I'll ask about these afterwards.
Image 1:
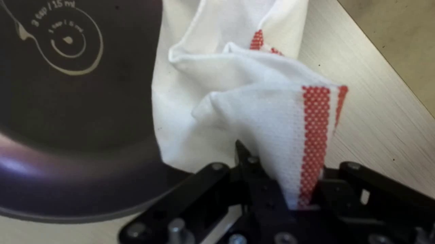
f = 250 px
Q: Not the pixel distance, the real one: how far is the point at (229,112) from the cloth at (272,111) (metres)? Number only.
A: 0.025
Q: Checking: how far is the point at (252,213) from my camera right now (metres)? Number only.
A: 0.091
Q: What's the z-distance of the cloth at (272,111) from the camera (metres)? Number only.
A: 0.109
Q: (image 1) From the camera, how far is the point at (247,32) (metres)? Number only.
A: 0.146
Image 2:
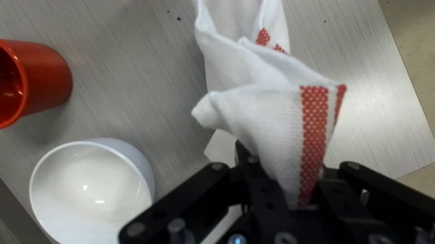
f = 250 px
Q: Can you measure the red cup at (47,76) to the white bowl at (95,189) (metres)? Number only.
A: 0.138
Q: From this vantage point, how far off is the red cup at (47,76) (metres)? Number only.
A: 0.256
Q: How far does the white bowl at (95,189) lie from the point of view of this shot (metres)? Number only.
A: 0.299
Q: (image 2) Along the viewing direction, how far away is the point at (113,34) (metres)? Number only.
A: 0.291
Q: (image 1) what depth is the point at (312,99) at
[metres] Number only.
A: 0.099
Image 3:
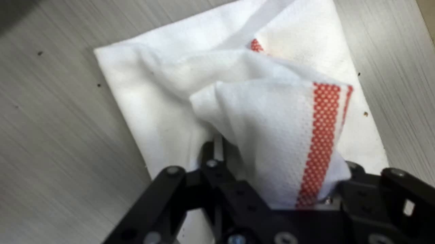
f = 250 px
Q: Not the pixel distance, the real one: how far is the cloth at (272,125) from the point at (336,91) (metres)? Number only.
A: 0.028
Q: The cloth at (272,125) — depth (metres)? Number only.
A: 0.102
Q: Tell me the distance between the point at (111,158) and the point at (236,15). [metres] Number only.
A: 0.120
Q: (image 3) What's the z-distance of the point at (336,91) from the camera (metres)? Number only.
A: 0.096
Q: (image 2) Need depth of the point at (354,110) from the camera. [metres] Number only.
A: 0.291
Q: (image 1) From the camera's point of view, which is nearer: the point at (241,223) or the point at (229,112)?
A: point at (241,223)
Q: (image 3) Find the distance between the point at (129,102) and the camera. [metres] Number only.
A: 0.147
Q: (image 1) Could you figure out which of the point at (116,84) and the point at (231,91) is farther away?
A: point at (116,84)
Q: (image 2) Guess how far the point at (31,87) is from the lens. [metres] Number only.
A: 0.231
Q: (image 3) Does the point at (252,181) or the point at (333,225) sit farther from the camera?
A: point at (252,181)
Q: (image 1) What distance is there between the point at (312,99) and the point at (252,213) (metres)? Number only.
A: 0.050
